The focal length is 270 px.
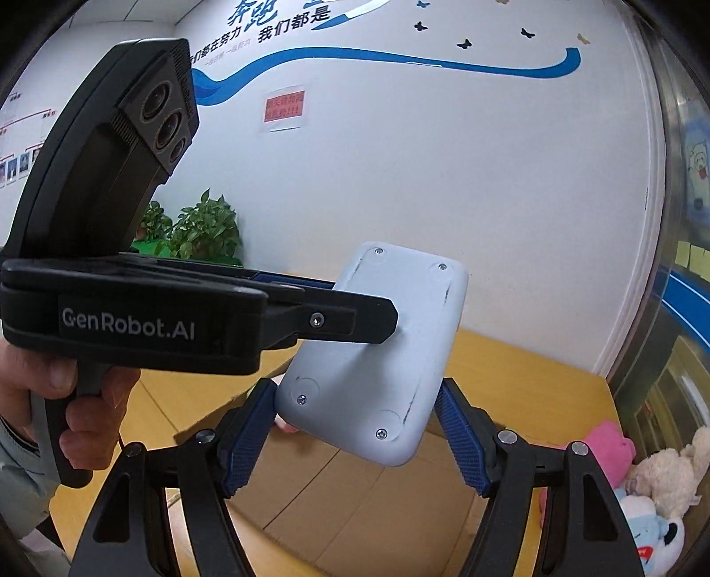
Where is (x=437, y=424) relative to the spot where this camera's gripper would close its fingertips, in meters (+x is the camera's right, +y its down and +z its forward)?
(0.158, 0.187, 0.345)

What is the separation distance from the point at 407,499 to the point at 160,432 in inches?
18.88

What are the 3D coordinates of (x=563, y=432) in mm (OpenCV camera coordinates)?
(503, 300, 462)

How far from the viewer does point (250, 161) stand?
1.09 m

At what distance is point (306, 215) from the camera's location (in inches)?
40.98

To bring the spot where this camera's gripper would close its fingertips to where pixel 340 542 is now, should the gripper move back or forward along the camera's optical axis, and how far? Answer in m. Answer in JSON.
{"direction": "forward", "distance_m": 0.156}

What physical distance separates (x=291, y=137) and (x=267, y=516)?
120.6cm

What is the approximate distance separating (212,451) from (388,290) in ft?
0.34

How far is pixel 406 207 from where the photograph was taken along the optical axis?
83.7 cm

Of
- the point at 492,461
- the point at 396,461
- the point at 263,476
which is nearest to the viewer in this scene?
the point at 492,461

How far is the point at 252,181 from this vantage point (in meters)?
1.12

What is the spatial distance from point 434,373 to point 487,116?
0.84 metres

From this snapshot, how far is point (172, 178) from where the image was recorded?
4.892ft

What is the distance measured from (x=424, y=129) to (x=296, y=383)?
0.87 meters

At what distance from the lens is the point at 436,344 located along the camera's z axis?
11.8cm

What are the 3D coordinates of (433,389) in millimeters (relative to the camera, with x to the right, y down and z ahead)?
(34, 35, 111)

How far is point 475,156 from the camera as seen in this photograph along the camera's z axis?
0.66 metres

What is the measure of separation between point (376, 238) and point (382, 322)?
85.7 centimetres

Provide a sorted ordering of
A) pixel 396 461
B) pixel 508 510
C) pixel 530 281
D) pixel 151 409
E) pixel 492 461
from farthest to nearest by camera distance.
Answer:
pixel 530 281, pixel 151 409, pixel 396 461, pixel 492 461, pixel 508 510

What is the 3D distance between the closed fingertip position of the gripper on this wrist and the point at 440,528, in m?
0.38

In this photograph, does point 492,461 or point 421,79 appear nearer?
point 492,461

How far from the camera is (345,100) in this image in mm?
780

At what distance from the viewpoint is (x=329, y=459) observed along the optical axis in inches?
16.62

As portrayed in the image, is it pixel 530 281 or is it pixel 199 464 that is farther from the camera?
pixel 530 281

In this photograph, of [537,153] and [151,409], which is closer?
[151,409]

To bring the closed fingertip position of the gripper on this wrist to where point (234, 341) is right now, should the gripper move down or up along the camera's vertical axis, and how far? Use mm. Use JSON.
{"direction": "up", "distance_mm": 29}

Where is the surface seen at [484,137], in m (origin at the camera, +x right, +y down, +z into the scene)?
(0.385, -0.505, 0.625)
